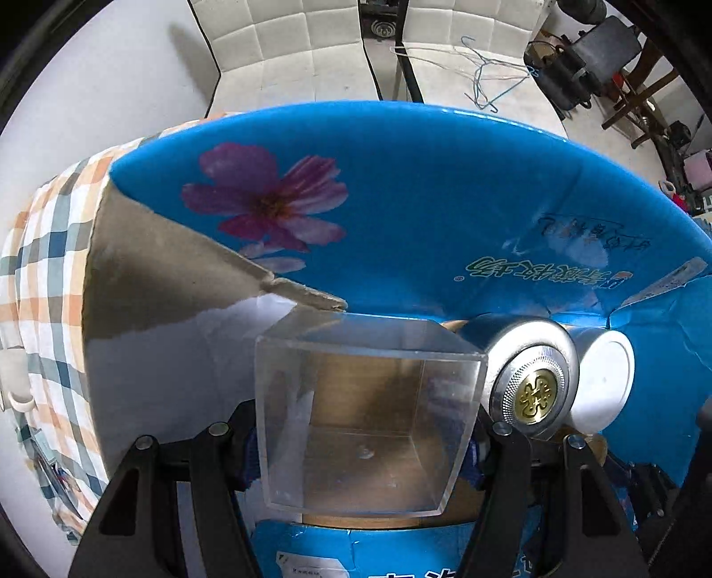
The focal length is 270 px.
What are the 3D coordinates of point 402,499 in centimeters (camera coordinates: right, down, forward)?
(1.5, 6.6, 7.3)

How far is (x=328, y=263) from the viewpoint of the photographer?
0.098 metres

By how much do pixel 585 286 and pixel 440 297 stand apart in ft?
0.265

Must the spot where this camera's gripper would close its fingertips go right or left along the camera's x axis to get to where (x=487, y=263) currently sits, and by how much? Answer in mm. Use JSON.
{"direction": "right", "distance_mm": 48}

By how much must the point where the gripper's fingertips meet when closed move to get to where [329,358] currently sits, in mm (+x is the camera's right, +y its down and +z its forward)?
(-15, -5, 14)

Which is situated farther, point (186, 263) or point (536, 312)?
point (536, 312)

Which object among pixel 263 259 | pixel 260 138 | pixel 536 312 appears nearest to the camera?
pixel 260 138

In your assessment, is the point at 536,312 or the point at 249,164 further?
the point at 536,312

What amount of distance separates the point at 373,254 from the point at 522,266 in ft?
0.195

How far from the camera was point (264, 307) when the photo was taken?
11.4 centimetres

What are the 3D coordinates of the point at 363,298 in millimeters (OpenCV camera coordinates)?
(3, -2, 126)

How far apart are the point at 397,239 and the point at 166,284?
76mm

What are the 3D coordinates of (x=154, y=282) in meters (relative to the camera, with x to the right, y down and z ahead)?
(-0.063, -0.006, 0.068)

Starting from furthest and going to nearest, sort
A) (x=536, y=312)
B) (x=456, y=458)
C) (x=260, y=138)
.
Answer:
(x=536, y=312), (x=456, y=458), (x=260, y=138)

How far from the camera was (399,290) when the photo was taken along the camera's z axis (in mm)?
117

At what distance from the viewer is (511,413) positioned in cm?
9.6

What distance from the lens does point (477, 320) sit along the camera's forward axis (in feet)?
0.445

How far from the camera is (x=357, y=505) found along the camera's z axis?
71 mm

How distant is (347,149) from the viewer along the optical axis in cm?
5.1

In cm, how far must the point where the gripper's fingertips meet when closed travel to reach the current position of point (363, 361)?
1.4

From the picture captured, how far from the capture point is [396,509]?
0.070 meters

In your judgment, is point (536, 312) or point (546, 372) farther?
point (536, 312)

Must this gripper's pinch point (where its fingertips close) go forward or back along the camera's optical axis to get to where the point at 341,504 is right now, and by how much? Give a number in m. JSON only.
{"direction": "back", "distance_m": 0.059}

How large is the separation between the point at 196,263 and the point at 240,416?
5.4 cm

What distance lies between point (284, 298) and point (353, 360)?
0.170 ft

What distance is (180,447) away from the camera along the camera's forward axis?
6.6cm

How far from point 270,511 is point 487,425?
0.474 ft
